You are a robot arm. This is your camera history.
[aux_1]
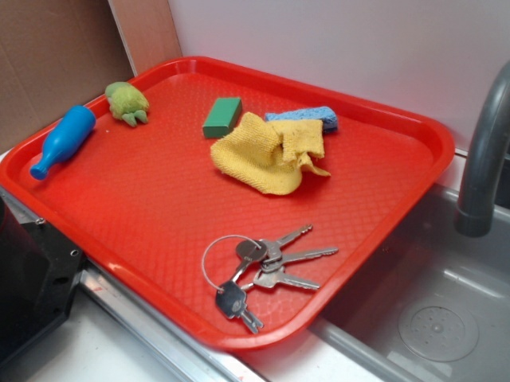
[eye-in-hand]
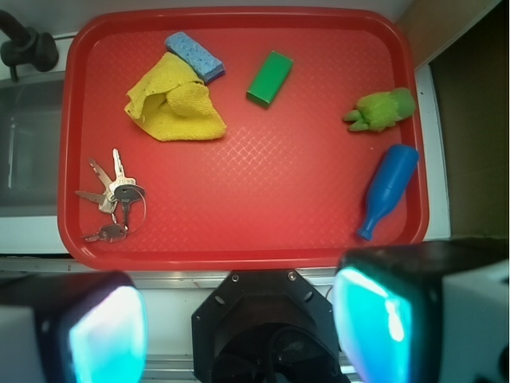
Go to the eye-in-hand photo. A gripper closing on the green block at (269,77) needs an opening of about 3.1 centimetres.
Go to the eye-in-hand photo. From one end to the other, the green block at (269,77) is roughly 6.5 centimetres.
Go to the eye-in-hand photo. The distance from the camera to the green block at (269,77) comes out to 29.3 centimetres.
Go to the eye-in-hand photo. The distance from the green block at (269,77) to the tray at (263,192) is 13.1 centimetres.
